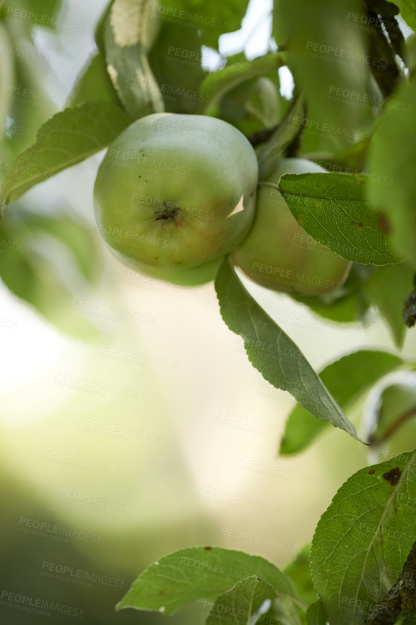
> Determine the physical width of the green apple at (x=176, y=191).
roughly 6.6 cm
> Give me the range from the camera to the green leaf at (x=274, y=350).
roughly 26.9 cm
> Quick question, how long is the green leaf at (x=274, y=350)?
roughly 8.7 cm
